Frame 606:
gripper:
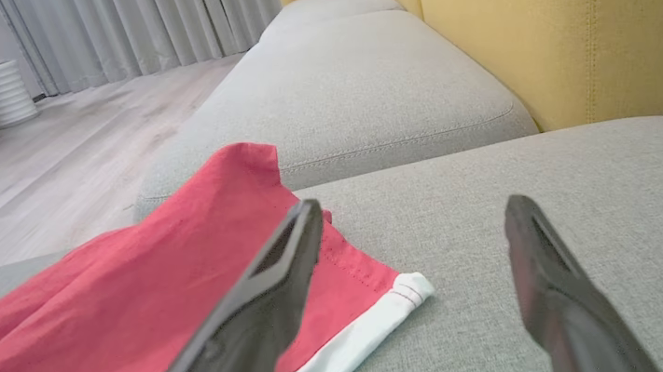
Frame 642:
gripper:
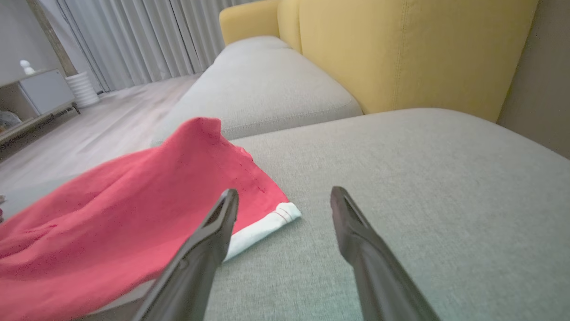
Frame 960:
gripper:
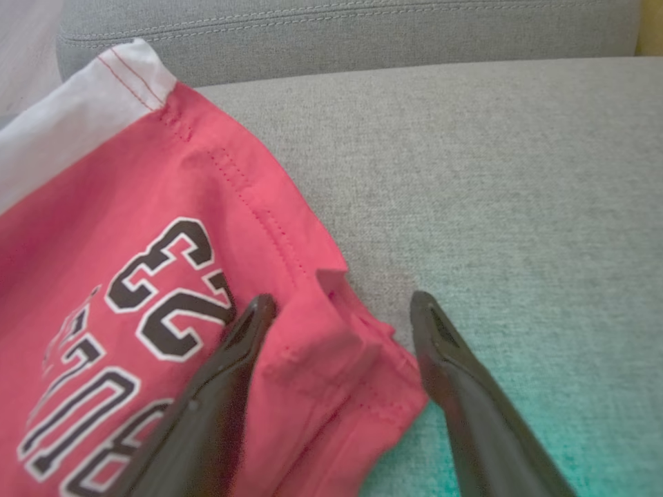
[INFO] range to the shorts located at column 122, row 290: 97 mm
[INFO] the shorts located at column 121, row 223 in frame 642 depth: 167 mm
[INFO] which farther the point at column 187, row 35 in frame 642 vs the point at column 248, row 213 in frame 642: The point at column 187, row 35 in frame 642
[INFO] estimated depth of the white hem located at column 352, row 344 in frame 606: 230 mm
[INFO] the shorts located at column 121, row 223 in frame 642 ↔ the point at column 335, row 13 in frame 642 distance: 823 mm
